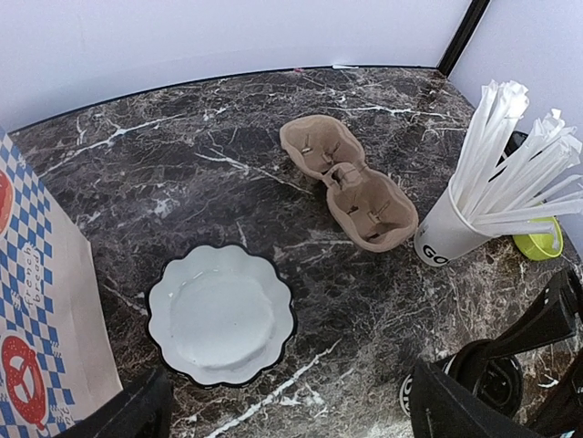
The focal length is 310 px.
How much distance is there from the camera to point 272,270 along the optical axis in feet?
0.989

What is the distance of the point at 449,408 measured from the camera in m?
0.065

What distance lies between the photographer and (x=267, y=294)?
0.312 meters

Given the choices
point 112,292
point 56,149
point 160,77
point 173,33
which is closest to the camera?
point 112,292

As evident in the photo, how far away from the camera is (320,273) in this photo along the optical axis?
1.158 feet

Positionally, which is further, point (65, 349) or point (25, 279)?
point (65, 349)

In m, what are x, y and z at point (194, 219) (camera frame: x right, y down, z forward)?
(-0.107, -0.001, 0.364)

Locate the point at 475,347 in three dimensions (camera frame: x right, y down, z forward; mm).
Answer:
(158, 105, 211)

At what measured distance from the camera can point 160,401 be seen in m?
0.083

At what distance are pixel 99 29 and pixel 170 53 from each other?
13.3 centimetres

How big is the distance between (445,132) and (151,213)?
0.536 m

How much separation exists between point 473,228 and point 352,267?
0.484 feet

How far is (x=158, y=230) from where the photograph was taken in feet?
1.145

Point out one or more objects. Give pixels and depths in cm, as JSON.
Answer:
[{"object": "scalloped white dish", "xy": [221, 313], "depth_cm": 30.4}, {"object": "checked paper bag", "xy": [36, 301], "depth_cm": 16.8}, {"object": "cardboard carrier", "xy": [351, 182], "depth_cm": 37.4}]

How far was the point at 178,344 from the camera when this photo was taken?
0.918ft

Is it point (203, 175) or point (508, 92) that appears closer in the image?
point (508, 92)

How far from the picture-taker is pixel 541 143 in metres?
0.209

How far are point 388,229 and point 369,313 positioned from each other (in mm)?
111
